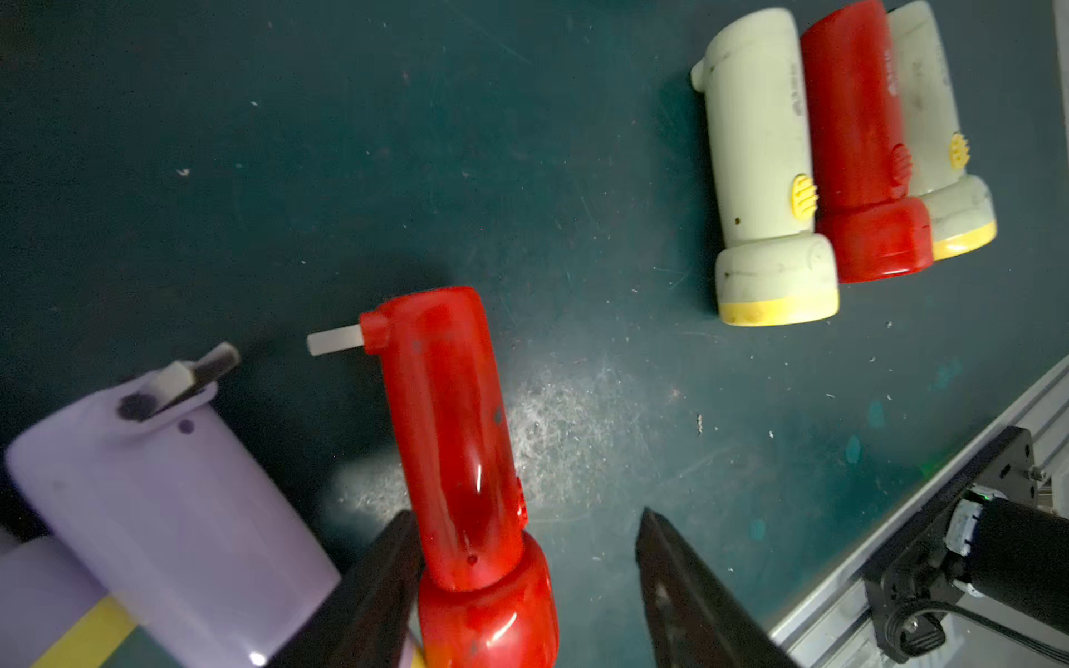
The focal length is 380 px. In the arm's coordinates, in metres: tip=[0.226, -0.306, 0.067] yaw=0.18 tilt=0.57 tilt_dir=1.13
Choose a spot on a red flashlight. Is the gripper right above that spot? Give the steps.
Red flashlight: pixel (457, 439)
Spot straight below the gripper: (512, 508)
Error right in the picture ≈ -0.015 m
Error up in the picture ≈ 0.021 m
Picture right, in the arm's axes = (cos(yaw), sin(yaw)) = (cos(0.18), sin(0.18)) = (0.984, 0.179)
Picture up, in the arm's axes = (-sin(yaw), cos(yaw)) = (-0.179, 0.984)
Move = error right × picture right + error up × picture up = -0.015 × (0.984, 0.179) + 0.021 × (-0.179, 0.984) = (-0.019, 0.018) m
New position = tip + move = (0.226, -0.306) + (-0.019, 0.018) = (0.207, -0.288) m
Length of the move = √((-0.019)² + 0.018²) = 0.026 m
Lined up (within 0.02 m)? 0.026 ≥ 0.02, so no
